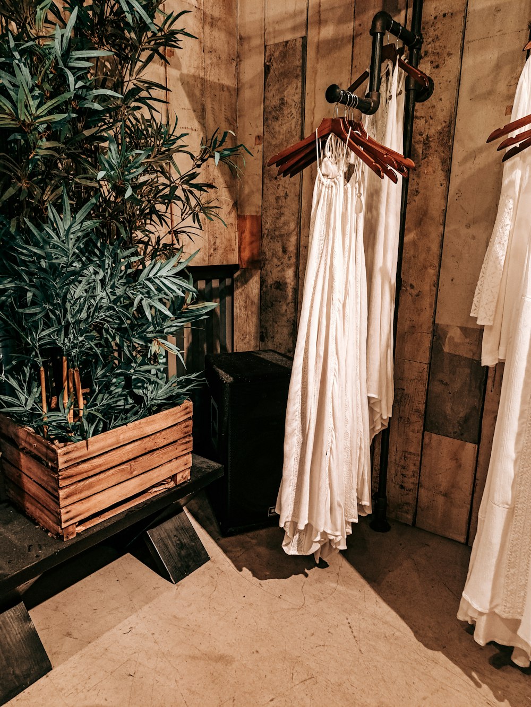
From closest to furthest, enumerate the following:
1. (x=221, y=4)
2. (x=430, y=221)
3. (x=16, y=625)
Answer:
(x=16, y=625) → (x=430, y=221) → (x=221, y=4)

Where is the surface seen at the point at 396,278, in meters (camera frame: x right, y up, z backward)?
(0.53, 0.30, -1.97)

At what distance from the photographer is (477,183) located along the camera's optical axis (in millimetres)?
1877

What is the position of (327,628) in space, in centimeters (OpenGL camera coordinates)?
(21, -93, -165)

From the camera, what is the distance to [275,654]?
5.08 ft

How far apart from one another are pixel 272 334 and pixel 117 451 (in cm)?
124

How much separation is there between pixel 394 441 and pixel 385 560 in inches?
20.1

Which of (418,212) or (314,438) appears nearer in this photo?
(314,438)

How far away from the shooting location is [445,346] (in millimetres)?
2053

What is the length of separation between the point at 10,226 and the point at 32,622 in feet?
3.81

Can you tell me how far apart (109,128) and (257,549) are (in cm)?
168

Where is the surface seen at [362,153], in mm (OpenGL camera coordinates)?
(301, 619, -1521)

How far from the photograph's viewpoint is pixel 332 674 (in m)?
1.48

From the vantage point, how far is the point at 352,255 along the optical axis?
1612mm

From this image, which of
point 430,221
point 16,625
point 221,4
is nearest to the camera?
point 16,625

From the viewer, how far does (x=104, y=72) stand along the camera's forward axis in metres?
1.74

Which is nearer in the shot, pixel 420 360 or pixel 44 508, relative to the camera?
pixel 44 508

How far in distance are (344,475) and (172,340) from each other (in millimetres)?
1189

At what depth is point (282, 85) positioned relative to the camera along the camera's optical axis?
237 centimetres

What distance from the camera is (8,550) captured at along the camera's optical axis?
1.47 m

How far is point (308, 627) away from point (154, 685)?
52 cm

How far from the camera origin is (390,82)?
171cm

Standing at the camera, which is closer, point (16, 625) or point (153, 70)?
point (16, 625)
